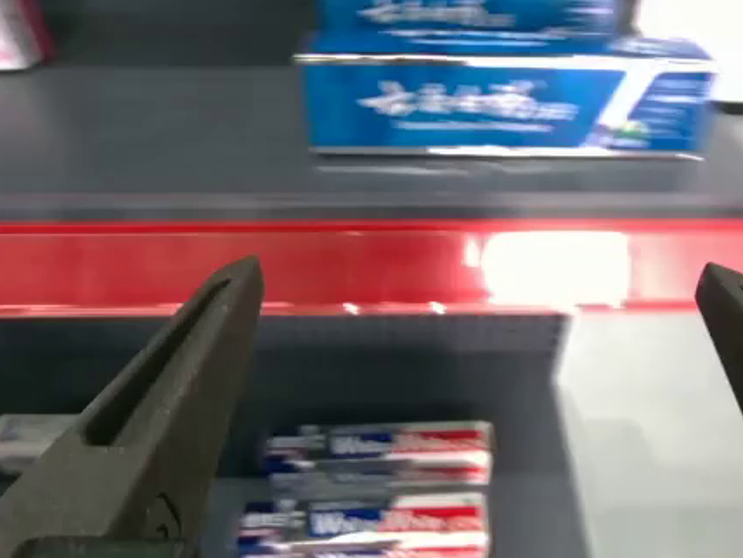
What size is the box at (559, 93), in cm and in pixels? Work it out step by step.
Real span ≈ 17.2 cm
Edges: (305, 93), (709, 93)
Span in the image = 709 − 305 = 404 px
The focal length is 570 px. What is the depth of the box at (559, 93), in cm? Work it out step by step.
Depth = focal length × real span / span in the image = 570 × 17.2 / 404 = 24.3 cm
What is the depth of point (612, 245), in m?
0.24
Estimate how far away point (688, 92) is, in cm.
24.5
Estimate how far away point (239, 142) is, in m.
0.26
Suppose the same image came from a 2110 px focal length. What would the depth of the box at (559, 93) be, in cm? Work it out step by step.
Depth = focal length × real span / span in the image = 2110 × 17.2 / 404 = 89.8 cm
